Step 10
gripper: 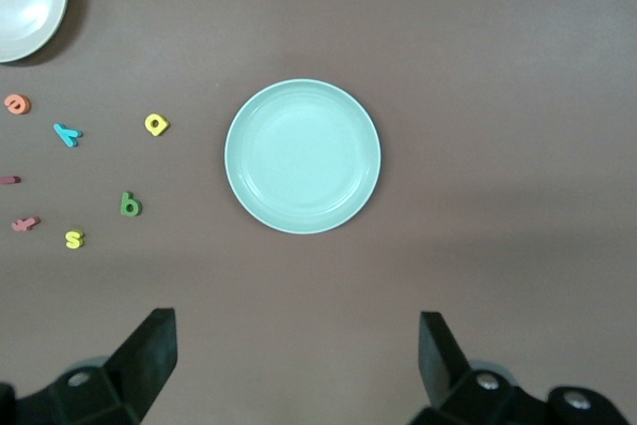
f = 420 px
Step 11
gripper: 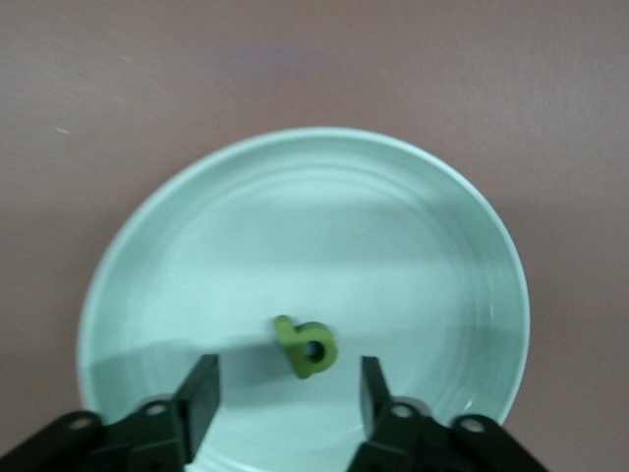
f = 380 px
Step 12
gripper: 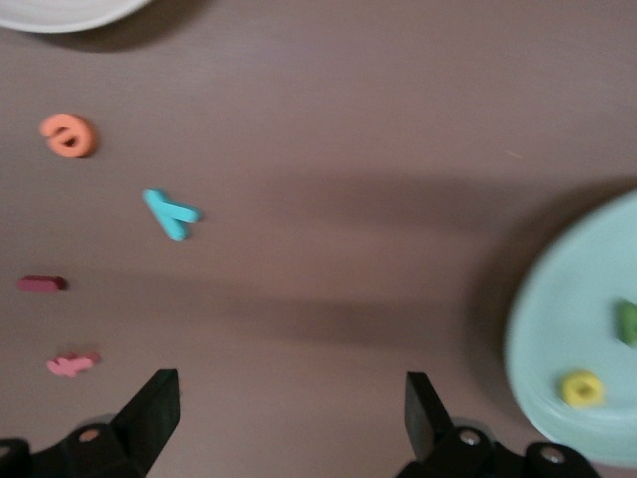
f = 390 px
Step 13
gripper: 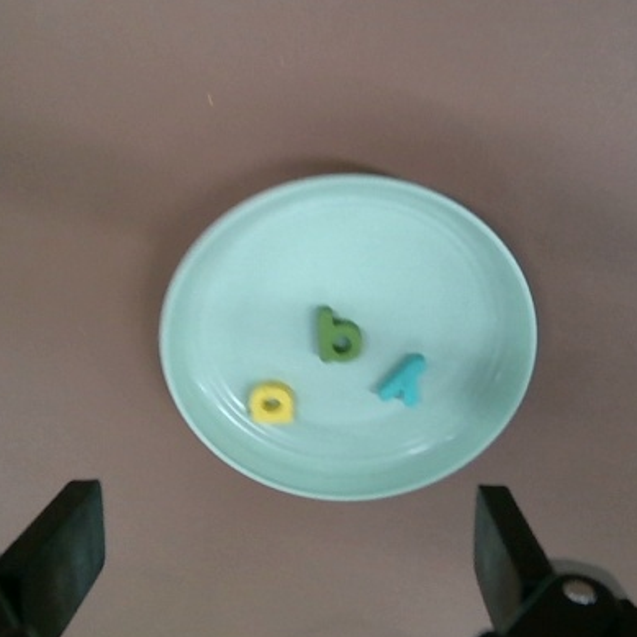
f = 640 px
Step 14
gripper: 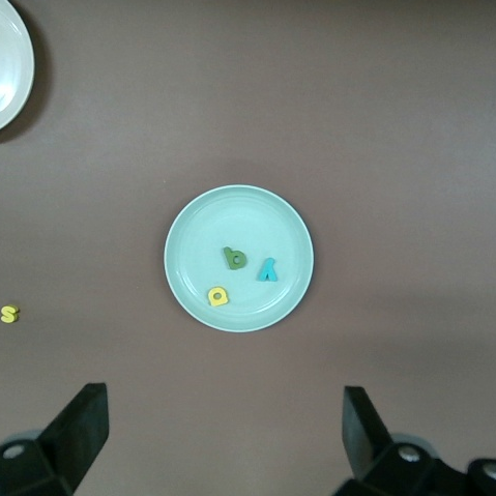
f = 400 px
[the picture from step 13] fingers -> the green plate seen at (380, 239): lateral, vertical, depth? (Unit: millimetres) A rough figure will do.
35 millimeters right, then 54 millimeters up, then 175 millimeters forward
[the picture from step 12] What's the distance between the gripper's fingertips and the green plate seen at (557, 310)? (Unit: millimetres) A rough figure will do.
~187 millimeters
